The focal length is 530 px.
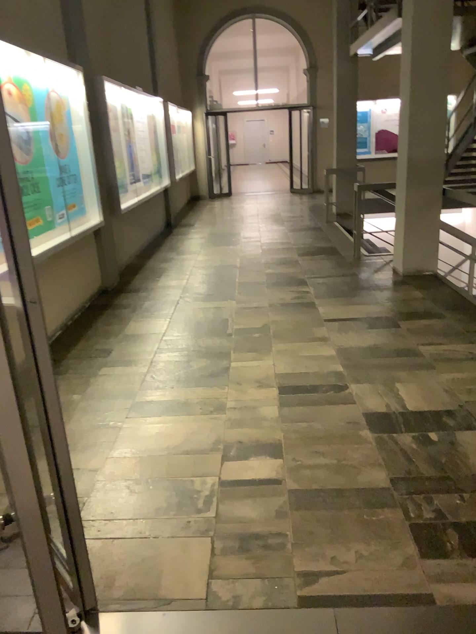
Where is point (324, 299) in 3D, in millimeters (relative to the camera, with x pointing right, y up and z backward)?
(815, 96, -4883)

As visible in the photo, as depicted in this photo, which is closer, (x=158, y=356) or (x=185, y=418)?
(x=185, y=418)

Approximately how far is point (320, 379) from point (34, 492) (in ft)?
7.15

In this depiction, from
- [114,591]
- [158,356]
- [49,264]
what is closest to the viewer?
[114,591]

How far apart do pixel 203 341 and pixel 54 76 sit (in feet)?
8.32

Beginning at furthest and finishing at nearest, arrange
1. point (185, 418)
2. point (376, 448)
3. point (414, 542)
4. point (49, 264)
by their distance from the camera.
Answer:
point (49, 264) > point (185, 418) > point (376, 448) > point (414, 542)

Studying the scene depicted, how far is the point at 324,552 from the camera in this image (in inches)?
76.3

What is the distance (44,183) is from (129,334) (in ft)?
4.62

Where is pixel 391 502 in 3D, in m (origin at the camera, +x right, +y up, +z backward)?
(0.64, -0.80, -2.18)

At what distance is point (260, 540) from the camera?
2021 mm

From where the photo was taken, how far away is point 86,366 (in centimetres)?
380

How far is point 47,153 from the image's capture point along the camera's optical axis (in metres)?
4.29

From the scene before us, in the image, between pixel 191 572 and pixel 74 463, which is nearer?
pixel 191 572

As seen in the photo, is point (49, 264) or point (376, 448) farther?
point (49, 264)

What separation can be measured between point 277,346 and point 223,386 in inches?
28.1

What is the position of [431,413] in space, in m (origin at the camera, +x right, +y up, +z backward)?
(1.06, -0.56, -2.87)

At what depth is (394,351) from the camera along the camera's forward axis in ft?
12.1

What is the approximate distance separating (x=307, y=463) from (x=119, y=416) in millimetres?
1158

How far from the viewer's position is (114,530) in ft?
6.94

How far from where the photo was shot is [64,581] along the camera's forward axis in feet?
5.54

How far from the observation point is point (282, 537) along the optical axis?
203 centimetres

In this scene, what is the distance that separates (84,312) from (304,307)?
2067 millimetres

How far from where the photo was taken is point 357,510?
2.15m
